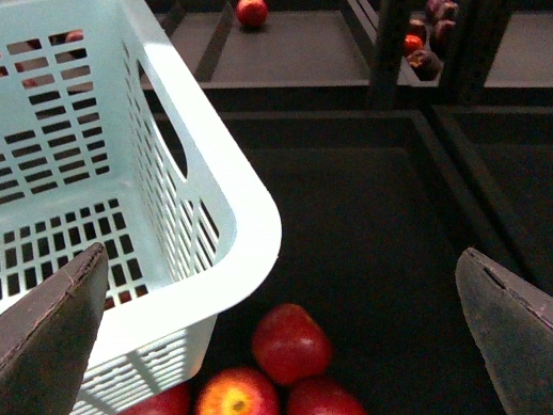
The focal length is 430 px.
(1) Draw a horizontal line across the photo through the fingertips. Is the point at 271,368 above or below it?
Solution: below
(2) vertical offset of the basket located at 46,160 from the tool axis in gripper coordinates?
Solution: 4.7in down
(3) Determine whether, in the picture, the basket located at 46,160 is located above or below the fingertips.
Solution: above
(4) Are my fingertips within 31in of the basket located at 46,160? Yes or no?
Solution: yes
